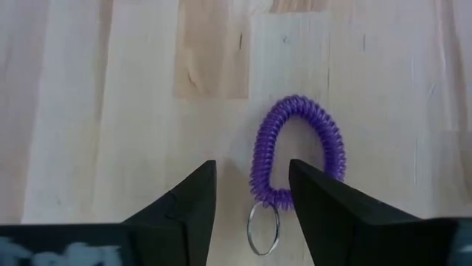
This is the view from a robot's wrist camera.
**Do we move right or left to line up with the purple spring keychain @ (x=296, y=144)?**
The answer is right.

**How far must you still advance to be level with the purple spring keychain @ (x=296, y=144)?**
Roughly 1.9cm.

